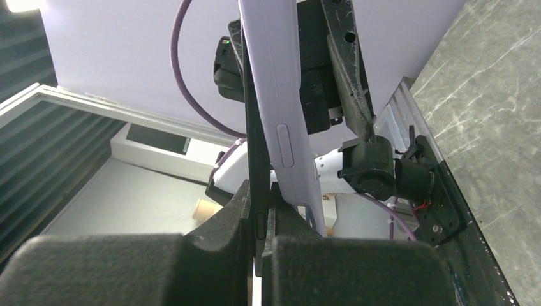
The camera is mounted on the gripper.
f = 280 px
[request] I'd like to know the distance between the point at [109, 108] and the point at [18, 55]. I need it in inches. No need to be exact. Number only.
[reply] 78
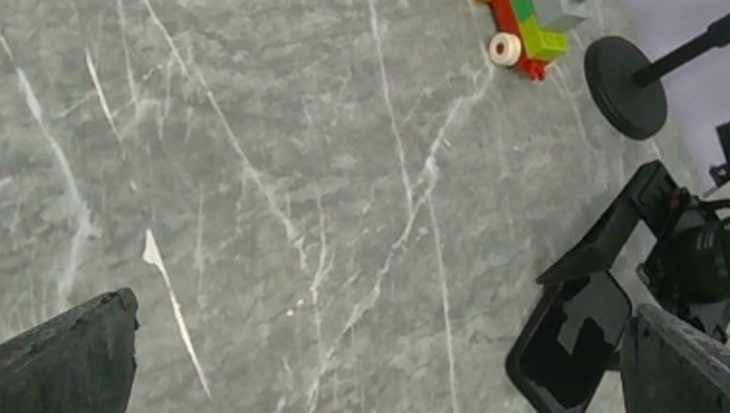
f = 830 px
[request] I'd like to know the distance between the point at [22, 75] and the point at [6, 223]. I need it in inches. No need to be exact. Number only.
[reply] 3
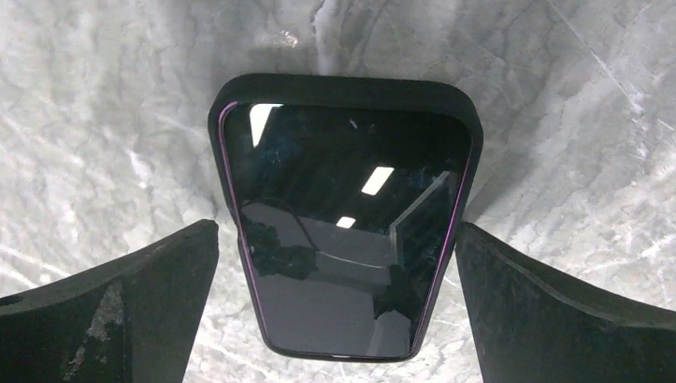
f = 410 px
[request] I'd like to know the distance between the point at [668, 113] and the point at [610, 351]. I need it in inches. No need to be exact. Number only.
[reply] 3
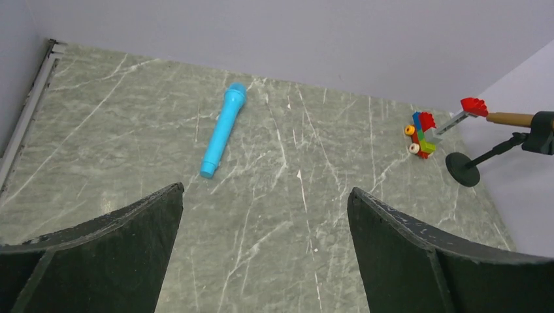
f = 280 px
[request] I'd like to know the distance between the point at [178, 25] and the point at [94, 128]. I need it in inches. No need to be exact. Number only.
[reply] 11
